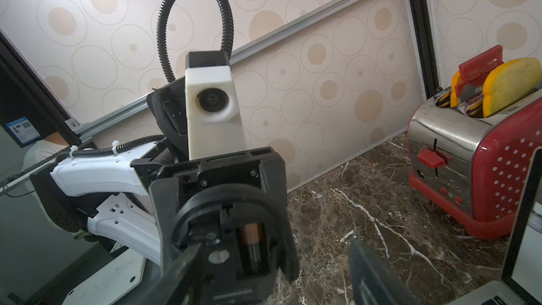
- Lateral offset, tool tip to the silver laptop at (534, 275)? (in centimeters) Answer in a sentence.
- The left/right gap between the gripper fingers and the silver laptop at (534, 275) measures 32.5 centimetres right.
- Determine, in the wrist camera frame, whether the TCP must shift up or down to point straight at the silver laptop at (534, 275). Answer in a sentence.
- Pointing the TCP at the silver laptop at (534, 275) means moving it in the image down.
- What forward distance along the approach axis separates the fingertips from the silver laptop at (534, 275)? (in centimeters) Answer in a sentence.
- The fingertips would come level with the silver laptop at (534, 275) after a forward move of 11.3 centimetres.
